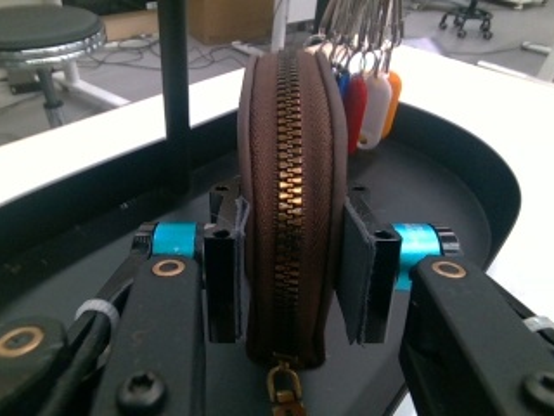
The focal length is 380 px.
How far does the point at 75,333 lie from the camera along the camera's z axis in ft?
0.199

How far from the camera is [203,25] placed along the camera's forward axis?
2.170 meters

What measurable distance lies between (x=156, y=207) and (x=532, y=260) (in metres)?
0.192

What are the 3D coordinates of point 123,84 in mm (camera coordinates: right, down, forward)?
(-719, -581, 1707)

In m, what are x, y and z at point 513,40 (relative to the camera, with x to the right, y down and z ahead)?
(1.726, -1.226, 2.838)

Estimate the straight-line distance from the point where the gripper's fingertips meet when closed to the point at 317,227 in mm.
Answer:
25

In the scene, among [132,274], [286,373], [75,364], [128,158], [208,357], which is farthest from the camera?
[128,158]

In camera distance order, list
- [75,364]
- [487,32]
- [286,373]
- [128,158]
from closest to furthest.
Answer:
[75,364], [286,373], [128,158], [487,32]

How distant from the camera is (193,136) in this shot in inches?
7.86

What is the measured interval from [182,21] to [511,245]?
7.65 inches

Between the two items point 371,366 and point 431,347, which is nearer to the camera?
point 431,347

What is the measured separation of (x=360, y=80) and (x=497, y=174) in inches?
3.52

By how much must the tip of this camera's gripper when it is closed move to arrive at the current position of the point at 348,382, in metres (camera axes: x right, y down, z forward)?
(0.023, 0.057, 0.025)

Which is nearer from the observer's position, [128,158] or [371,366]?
[371,366]

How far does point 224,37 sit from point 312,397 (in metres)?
2.403

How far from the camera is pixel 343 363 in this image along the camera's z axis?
5.66 inches

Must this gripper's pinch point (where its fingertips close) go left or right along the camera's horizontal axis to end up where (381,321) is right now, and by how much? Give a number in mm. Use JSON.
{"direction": "right", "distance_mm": 20}

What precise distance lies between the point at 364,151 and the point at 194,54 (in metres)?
2.074

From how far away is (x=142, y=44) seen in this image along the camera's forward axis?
2.158m

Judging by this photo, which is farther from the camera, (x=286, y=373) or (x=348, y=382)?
(x=348, y=382)

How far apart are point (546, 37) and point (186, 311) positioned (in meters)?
3.763

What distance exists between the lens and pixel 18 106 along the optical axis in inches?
59.66

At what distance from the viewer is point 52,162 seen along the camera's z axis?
240 mm

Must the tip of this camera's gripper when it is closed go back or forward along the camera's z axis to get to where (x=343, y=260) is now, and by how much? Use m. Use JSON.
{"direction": "back", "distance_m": 0.021}

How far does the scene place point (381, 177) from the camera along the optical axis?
0.775ft

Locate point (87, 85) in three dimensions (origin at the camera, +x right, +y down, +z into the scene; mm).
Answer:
(-816, -526, 1554)

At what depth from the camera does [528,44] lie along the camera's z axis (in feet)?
8.964
